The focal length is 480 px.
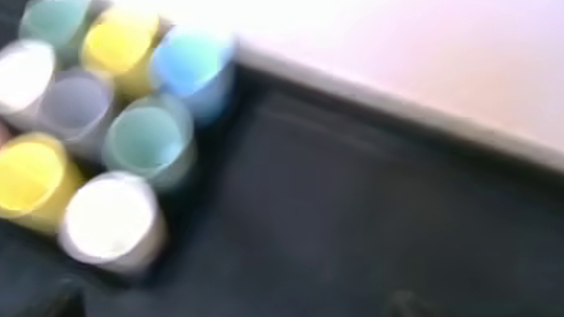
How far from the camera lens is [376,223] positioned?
476mm

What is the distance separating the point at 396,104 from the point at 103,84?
11.54 inches

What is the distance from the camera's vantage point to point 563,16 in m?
0.33

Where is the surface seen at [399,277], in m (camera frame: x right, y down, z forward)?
(0.108, 0.110, 0.453)

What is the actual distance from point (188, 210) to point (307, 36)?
21.1 centimetres

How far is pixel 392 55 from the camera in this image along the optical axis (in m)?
0.42

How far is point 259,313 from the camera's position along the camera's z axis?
17.42 inches

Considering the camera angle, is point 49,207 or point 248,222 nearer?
point 49,207

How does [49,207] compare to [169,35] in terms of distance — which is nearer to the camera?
[49,207]

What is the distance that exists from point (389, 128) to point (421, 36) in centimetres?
13.1

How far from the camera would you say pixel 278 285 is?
0.45 meters

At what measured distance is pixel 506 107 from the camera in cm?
42.4

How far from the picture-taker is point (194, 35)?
488 mm

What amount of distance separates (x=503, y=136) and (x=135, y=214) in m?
0.34

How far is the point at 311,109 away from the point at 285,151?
5.6cm

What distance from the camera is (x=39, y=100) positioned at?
0.46 metres

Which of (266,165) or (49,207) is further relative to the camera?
(266,165)

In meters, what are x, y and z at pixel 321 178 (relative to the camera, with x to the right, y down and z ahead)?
(0.040, 0.021, 0.498)

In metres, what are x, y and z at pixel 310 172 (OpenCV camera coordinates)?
(0.028, 0.015, 0.501)

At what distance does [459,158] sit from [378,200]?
0.300ft

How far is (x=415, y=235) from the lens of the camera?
47.0 cm
